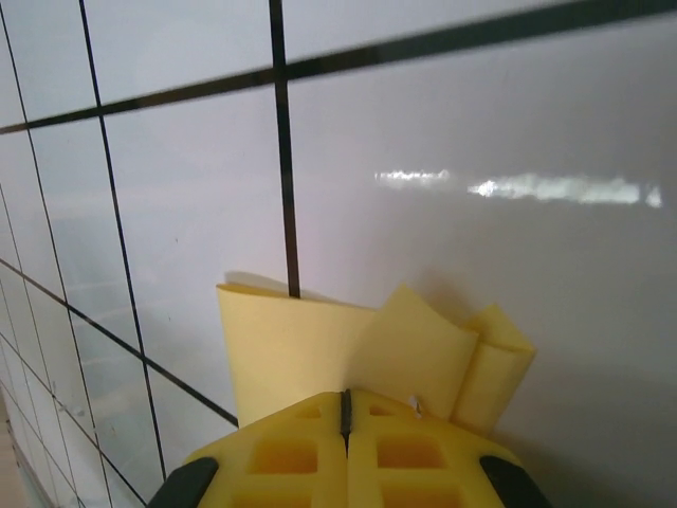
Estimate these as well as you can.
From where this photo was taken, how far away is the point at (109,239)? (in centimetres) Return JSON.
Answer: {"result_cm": 17.3}
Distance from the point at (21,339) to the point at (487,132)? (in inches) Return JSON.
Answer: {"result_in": 17.3}
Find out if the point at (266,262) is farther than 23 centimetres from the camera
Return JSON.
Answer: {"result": false}
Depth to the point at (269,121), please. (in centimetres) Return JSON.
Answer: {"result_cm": 9.2}
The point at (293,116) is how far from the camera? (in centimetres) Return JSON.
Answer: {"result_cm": 8.7}
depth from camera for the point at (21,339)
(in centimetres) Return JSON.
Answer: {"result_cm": 36.8}
